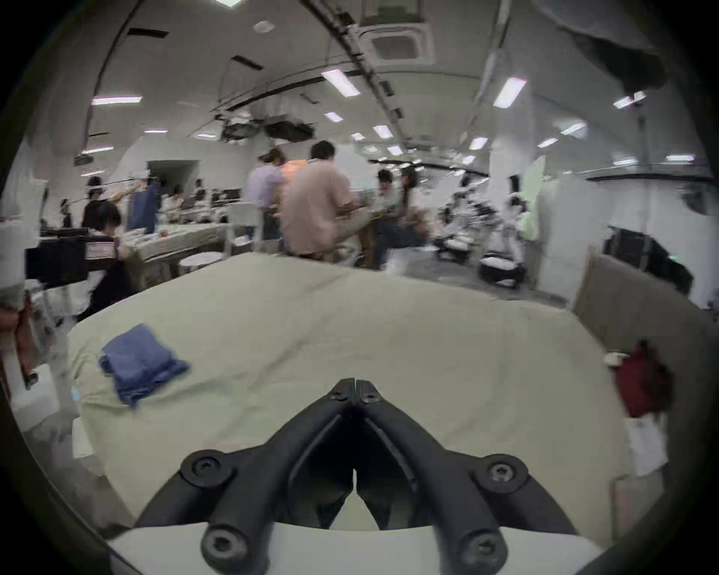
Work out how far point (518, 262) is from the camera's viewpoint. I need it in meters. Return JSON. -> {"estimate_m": 2.38}
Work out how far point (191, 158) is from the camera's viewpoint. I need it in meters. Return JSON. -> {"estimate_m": 4.34}
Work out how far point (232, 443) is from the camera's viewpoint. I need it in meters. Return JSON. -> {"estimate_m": 0.23}
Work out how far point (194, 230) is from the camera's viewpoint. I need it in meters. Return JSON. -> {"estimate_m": 1.56}
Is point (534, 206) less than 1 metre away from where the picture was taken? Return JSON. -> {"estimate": false}
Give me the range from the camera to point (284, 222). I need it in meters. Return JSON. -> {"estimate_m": 1.41}
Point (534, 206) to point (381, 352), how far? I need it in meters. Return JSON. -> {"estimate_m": 3.71}
